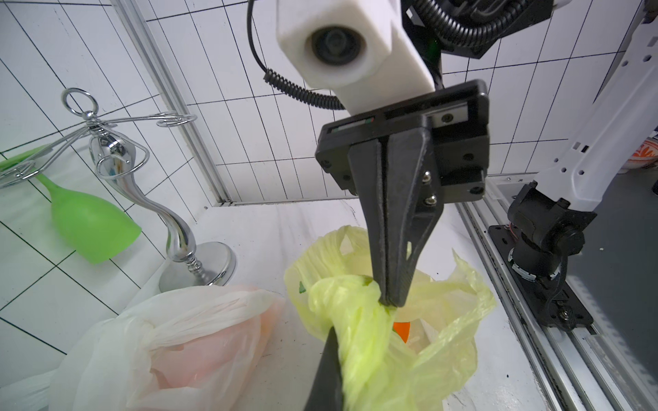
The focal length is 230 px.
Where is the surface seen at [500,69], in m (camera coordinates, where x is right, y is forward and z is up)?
(0.333, 0.482, 0.269)

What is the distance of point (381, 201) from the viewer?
11.8 cm

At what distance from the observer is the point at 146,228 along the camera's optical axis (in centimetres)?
51.8

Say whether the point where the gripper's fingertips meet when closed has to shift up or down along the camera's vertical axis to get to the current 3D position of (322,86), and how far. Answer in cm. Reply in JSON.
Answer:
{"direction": "up", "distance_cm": 9.5}

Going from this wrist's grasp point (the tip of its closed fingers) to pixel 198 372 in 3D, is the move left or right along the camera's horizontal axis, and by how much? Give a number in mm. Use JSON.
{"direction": "left", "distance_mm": 174}

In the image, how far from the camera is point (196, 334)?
29.7 centimetres

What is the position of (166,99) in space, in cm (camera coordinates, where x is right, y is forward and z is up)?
(-42.7, 56.2, 24.6)

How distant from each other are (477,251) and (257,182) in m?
0.60

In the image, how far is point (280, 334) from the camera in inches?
14.62

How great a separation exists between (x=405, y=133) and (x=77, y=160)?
570 millimetres

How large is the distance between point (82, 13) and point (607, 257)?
3.323ft

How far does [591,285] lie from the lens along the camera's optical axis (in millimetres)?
368

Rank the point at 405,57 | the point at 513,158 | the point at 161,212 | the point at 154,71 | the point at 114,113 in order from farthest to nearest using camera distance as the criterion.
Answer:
1. the point at 513,158
2. the point at 154,71
3. the point at 114,113
4. the point at 161,212
5. the point at 405,57

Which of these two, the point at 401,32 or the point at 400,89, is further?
the point at 400,89

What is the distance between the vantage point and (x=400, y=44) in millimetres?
95

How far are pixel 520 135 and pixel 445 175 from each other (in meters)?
0.57

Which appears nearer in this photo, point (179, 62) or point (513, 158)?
point (179, 62)

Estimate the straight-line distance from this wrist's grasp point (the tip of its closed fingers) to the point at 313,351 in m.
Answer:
0.30

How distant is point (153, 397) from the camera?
0.25m

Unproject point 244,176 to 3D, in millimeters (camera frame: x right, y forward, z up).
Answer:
(-293, 705, 86)

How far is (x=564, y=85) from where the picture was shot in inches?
19.19

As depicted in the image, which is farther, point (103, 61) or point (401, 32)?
point (103, 61)

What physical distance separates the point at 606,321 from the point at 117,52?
95.5 cm

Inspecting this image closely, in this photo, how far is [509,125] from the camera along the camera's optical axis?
545 millimetres

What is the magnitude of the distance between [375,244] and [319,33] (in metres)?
0.08

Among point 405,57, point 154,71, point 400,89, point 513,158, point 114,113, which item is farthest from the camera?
point 513,158

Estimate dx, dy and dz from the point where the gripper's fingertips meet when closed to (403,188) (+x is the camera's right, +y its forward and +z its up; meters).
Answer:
(0.030, 0.018, 0.059)
